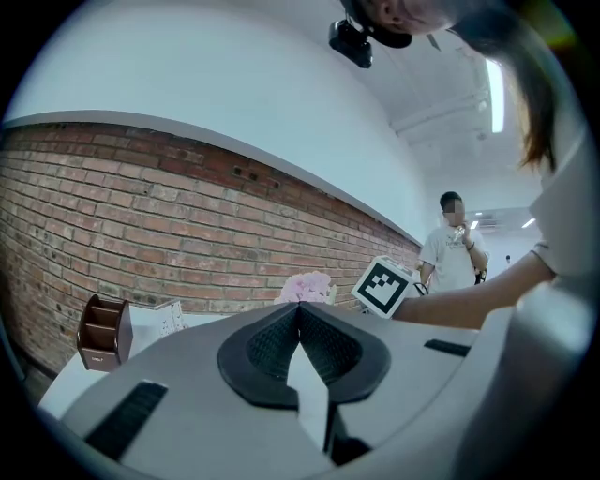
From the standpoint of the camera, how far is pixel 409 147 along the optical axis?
5.880 ft

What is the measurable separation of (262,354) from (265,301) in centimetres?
61.1

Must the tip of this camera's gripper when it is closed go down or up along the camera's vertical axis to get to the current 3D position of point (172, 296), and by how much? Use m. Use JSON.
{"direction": "down", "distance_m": 0.170}

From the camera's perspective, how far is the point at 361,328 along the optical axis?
0.219ft

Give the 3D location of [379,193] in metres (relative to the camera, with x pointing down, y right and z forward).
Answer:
(-0.332, 0.603, 0.958)

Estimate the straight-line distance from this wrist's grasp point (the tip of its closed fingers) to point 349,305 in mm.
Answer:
1022

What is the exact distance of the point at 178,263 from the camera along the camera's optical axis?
0.425 meters

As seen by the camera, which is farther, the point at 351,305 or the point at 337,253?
the point at 351,305

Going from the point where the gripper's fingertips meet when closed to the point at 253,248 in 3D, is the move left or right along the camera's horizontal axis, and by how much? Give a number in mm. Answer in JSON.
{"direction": "left", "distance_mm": 204}

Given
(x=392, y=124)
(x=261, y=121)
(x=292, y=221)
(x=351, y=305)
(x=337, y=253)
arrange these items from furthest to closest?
1. (x=392, y=124)
2. (x=351, y=305)
3. (x=337, y=253)
4. (x=292, y=221)
5. (x=261, y=121)

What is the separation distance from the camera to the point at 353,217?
979 mm

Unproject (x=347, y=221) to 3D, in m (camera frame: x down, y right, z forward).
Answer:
(-0.109, 0.330, 0.937)

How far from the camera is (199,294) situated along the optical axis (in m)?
0.461

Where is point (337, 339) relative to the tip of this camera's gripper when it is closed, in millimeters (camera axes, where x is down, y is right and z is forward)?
(4, 13, -42)

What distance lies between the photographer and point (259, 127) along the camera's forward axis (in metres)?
0.456

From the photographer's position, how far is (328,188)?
720 millimetres

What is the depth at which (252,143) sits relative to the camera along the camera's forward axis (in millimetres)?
446

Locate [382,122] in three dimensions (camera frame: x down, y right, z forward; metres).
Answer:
(-1.321, 0.958, 1.208)

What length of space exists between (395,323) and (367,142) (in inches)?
49.69

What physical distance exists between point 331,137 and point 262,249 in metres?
0.708

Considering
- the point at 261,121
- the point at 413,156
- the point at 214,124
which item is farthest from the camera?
the point at 413,156

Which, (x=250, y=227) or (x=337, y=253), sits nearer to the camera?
(x=250, y=227)

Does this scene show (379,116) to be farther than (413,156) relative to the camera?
No

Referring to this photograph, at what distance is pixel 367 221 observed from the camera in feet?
3.546

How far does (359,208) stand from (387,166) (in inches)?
25.53

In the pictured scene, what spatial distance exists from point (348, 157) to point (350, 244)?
1.850 ft

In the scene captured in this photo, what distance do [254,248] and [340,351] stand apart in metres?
0.571
